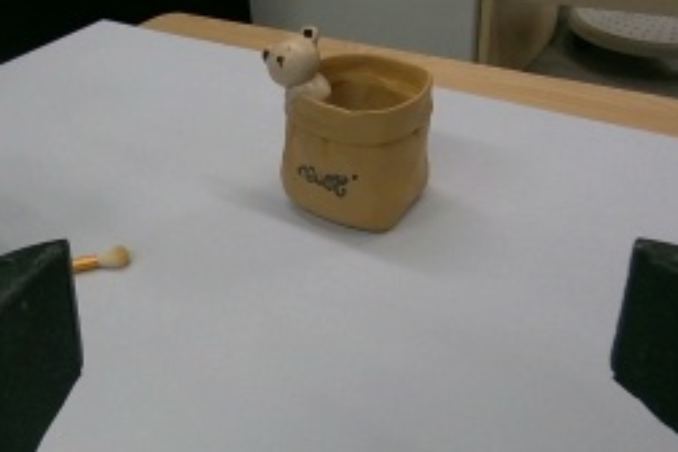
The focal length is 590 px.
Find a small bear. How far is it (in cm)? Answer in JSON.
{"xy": [291, 57], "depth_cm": 28.9}
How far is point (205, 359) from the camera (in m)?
0.269
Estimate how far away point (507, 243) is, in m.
0.308
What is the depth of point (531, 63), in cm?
184.4
